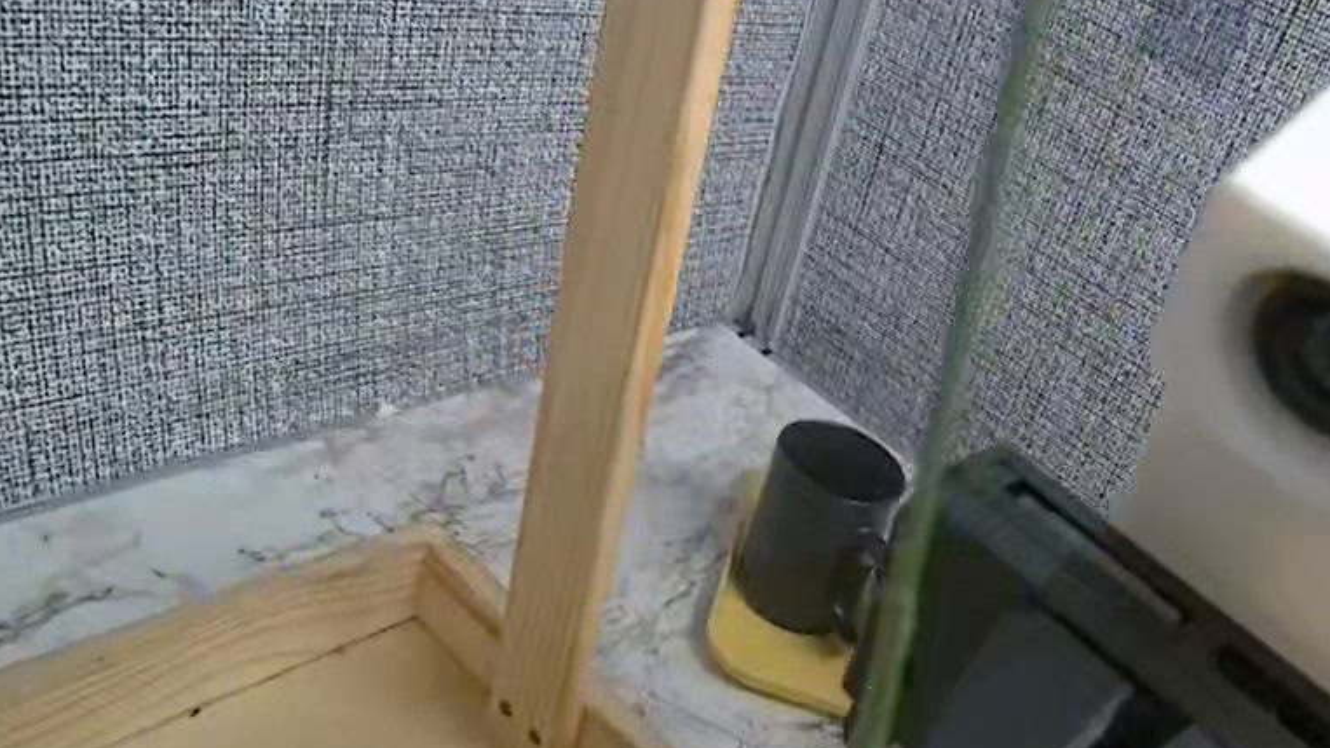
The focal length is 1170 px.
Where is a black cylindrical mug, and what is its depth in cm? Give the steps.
Pixel: (807, 562)
Edges: (788, 630), (850, 427)
Span in the image = sqrt((850 - 788)^2 + (630 - 427)^2) = 212 px
True span ≈ 12.0 cm
Distance from the camera = focal length * true span / span in the image = 1170 * 12.0 / 212 = 66.2 cm
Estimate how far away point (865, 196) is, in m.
0.964
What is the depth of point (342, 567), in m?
0.560
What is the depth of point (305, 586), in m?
0.541
